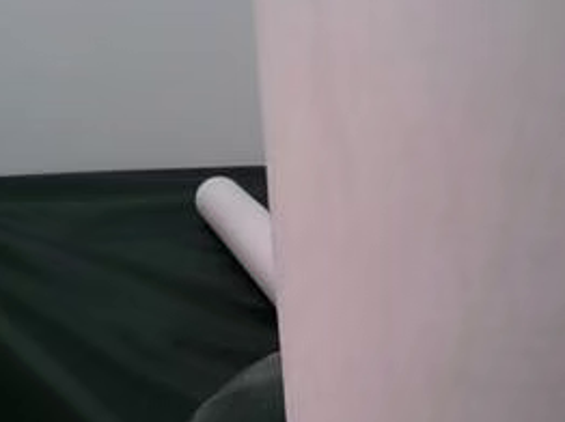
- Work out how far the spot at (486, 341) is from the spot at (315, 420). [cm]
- Approx. 1.4 cm
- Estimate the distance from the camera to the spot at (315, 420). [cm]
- Approx. 6.0 cm
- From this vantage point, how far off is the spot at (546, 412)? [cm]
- Approx. 5.1 cm
